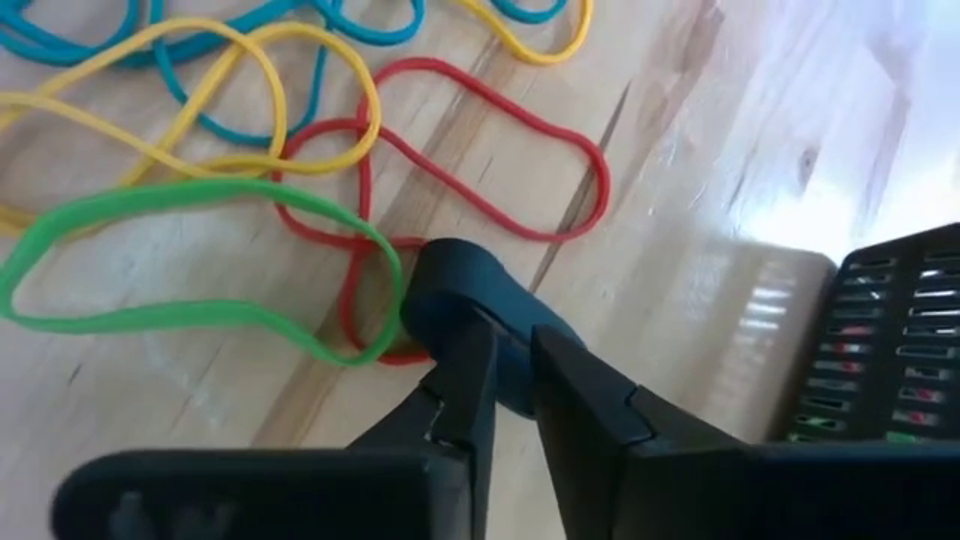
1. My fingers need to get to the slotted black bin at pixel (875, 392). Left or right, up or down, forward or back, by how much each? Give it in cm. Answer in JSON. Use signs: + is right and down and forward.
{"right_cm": 11.0, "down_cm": 3.1, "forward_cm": 2.9}
